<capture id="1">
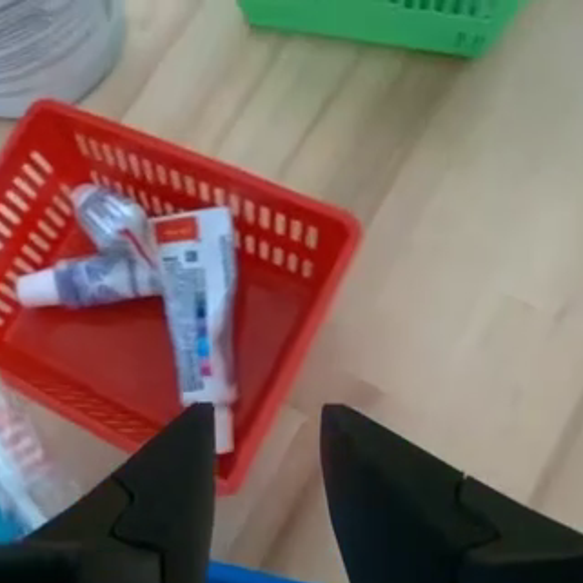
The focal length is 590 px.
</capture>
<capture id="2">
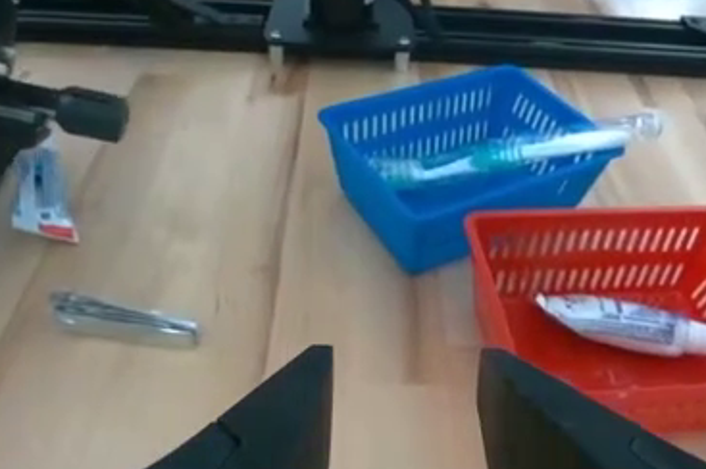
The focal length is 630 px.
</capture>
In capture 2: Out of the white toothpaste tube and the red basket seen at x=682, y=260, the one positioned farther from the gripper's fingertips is the red basket.
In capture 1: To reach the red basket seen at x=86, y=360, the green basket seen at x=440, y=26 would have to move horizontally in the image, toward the left.
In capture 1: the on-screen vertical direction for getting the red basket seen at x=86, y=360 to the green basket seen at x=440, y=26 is up
